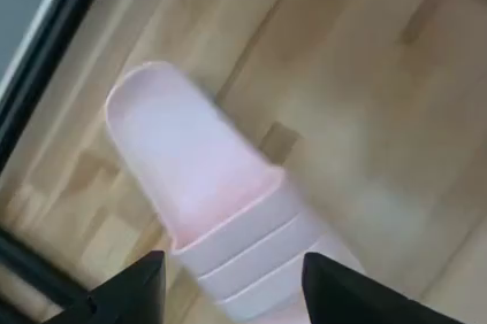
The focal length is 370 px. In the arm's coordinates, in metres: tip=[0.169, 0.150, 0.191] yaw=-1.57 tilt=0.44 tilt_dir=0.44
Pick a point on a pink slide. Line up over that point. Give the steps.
Pink slide: at (242, 225)
Going straight down, the gripper lands at: (260, 240)
Offset right in the picture ~ -0.012 m
Offset up in the picture ~ 0.010 m
Picture right, in the arm's axes = (cos(yaw), sin(yaw)) = (cos(-1.57), sin(-1.57)) = (0.001, -1.000)
Picture up, in the arm's axes = (-sin(yaw), cos(yaw)) = (1.000, 0.001)
Move = offset right * picture right + offset up * picture up = -0.012 * (0.001, -1.000) + 0.010 * (1.000, 0.001) = (0.010, 0.012) m
Target = tip + move = (0.169, 0.150) + (0.010, 0.012) = (0.179, 0.162) m
Length of the move = sqrt(0.010**2 + 0.012**2) = 0.016 m
Lined up before the move (within 0.02 m)? 0.016 < 0.02, so yes
